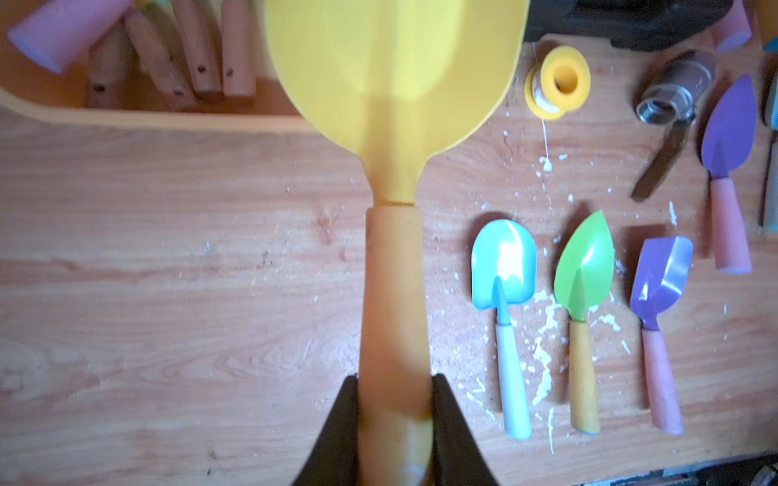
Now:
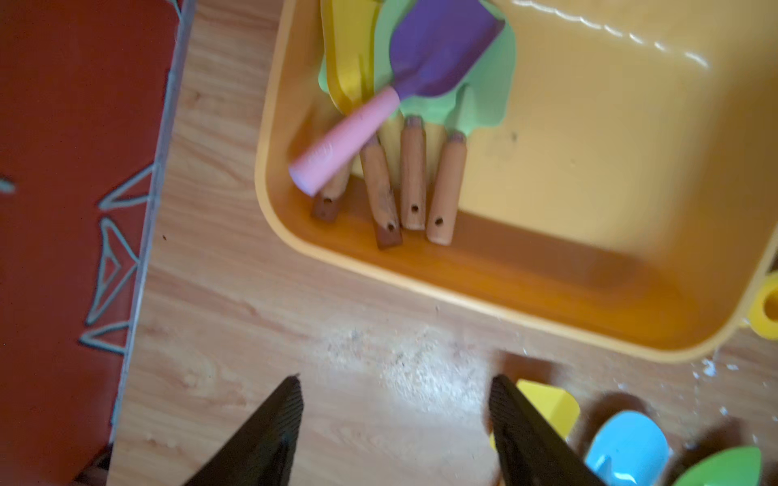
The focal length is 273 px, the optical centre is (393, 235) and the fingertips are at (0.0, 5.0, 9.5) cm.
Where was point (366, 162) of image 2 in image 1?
[132, 34]
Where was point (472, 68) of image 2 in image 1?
out of view
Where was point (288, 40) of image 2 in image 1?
out of view
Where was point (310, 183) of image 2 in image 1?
[43, 48]
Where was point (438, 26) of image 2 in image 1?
out of view
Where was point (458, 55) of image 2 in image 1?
out of view
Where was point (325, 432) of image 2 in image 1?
[209, 373]
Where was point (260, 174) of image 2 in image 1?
out of view
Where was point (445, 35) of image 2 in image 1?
out of view
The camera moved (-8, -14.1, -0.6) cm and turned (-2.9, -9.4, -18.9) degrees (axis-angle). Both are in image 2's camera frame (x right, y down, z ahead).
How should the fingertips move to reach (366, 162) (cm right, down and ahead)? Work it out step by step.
Match in image 1: (132, 34)
Lens distortion: small
Without the rotation = (132, 34) rotated by (2.9, 9.4, 18.9) degrees = (269, -27)
Parallax in y = -27 − 162 = -189 px
Pixels from centre = -27 − 235 = -262 px
Depth = (focal length × move down − pixels from centre × move ahead) / parallax = (273 × (-14.1) − (-262) × (-0.6)) / (-189) = (-3849.3 − 157.2) / (-189) = -4006.5 / (-189) = 21.2 cm
Right of the camera ≈ -2.1 cm
Down from the camera ≈ -5.3 cm
From the fingertips = (right, down, depth) − fingertips = (-2.1, -5.3, 21.2) − (0.0, 5.0, 9.5) = (-2.1, -10.3, 11.7) cm
Between the fingers? no
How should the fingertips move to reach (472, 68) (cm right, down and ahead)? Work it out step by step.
Match in image 1: out of view, so can't triangulate
Estimated depth ≈ 21.8 cm
Right of the camera ≈ 6.3 cm
Down from the camera ≈ -12.5 cm
From the fingertips = (right, down, depth) − fingertips = (6.3, -12.5, 21.8) − (0.0, 5.0, 9.5) = (6.3, -17.5, 12.3) cm
Between the fingers? no
